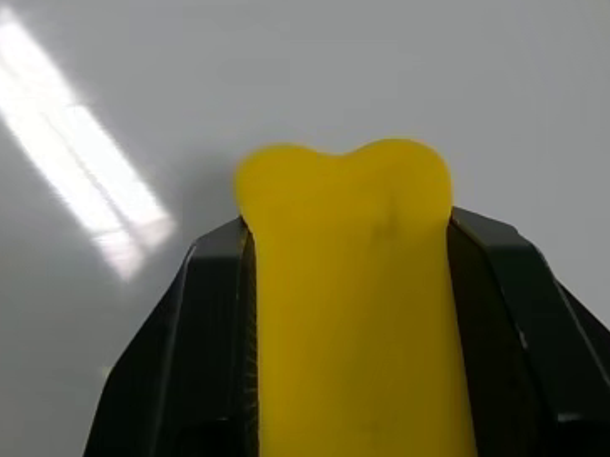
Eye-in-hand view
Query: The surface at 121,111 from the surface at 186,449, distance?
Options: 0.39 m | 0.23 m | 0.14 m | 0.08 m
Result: 0.08 m
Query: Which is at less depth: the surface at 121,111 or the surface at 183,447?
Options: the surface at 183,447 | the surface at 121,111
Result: the surface at 183,447
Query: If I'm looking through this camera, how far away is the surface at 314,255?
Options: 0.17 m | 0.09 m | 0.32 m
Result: 0.09 m
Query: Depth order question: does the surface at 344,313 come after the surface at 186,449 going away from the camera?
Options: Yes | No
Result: Yes
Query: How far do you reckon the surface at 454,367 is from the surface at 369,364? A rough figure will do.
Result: 0.01 m.
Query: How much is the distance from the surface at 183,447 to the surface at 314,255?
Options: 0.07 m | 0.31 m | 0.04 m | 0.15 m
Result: 0.04 m
